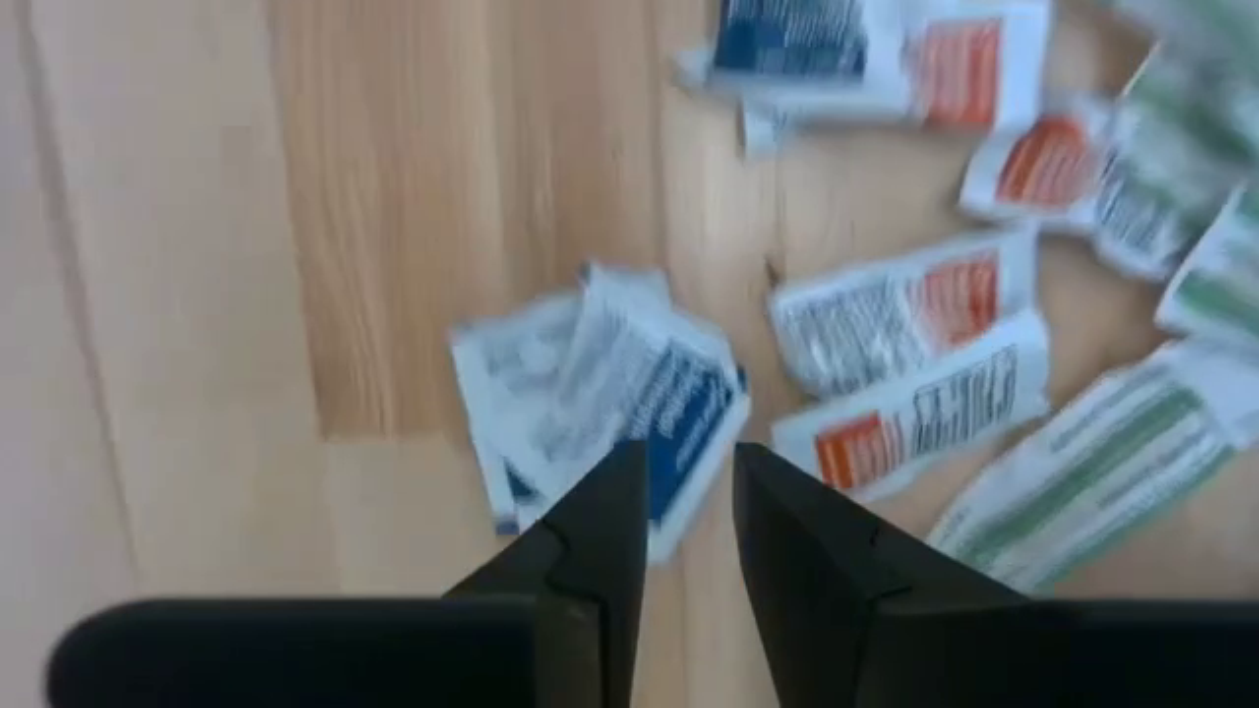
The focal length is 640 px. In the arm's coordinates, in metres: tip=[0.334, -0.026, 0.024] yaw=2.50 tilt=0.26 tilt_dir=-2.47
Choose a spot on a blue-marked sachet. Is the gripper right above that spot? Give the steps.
Blue-marked sachet: at (628, 410)
Going straight down, the gripper lands at: (670, 426)
Offset right in the picture ≈ -0.009 m
Offset up in the picture ≈ 0.004 m
Picture right, in the arm's axes = (cos(yaw), sin(yaw)) = (cos(2.50), sin(2.50)) = (-0.801, 0.598)
Picture up, in the arm's axes = (-sin(yaw), cos(yaw)) = (-0.598, -0.801)
Move = offset right × picture right + offset up × picture up = -0.009 × (-0.801, 0.598) + 0.004 × (-0.598, -0.801) = (0.005, -0.009) m
Goal = tip + move = (0.334, -0.026) + (0.005, -0.009) = (0.339, -0.035) m
Distance to move = √(0.005² + (-0.009)²) = 0.010 m
Lined up (within 0.02 m)? 0.010 < 0.02, so yes
